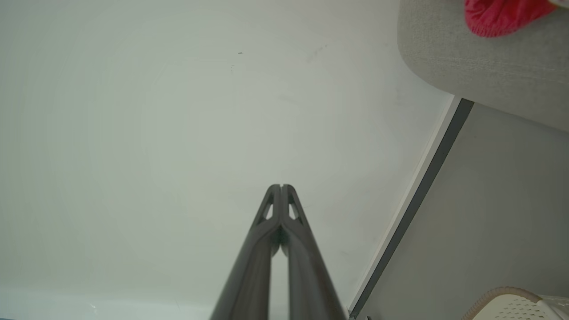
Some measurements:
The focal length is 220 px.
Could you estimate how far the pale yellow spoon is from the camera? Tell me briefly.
This photo doesn't show any pale yellow spoon.
